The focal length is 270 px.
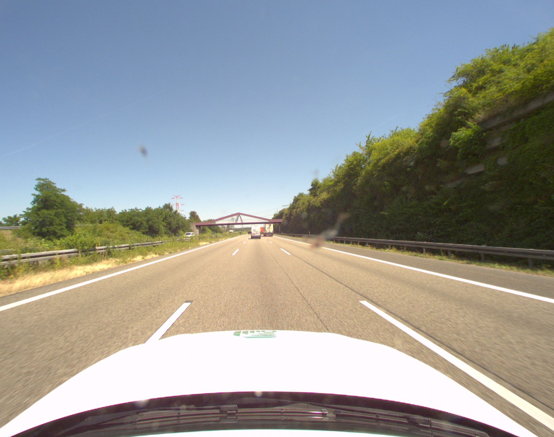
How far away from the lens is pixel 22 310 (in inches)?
186

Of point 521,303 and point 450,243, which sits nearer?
point 521,303

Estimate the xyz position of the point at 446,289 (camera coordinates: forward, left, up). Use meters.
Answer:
(7.02, -4.14, -1.76)

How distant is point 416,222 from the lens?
21.4 m

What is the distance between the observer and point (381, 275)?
9194 millimetres

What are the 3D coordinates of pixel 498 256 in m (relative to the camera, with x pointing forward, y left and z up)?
(13.55, -10.23, -1.81)

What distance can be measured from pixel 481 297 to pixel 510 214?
1075 cm

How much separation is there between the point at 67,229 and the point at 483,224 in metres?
57.6

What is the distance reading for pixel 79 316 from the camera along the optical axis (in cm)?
450

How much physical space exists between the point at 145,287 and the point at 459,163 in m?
19.8

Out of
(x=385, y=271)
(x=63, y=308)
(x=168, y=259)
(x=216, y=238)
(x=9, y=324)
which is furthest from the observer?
(x=216, y=238)

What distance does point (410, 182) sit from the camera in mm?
23768

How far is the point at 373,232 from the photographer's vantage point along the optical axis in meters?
28.4

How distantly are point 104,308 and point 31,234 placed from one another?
173ft

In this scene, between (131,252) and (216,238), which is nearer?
(131,252)

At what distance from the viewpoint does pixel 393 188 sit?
25.9 m

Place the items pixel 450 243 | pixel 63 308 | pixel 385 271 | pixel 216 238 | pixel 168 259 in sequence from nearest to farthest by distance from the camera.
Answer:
pixel 63 308
pixel 385 271
pixel 168 259
pixel 450 243
pixel 216 238

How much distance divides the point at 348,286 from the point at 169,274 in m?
6.07

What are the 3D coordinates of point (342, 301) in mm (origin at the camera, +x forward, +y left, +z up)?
(5724, -1334, -1736)

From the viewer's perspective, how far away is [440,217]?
62.9ft

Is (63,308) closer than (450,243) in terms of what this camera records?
Yes

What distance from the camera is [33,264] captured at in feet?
29.2

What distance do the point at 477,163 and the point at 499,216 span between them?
13.4ft
